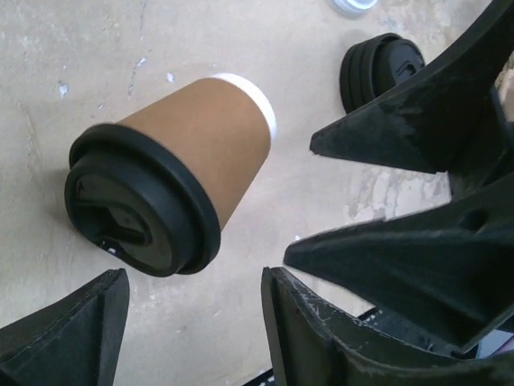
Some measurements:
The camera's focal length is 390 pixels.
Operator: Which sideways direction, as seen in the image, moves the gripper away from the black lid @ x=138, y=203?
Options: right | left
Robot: right
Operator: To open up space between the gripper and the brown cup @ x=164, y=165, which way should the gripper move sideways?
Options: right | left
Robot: right
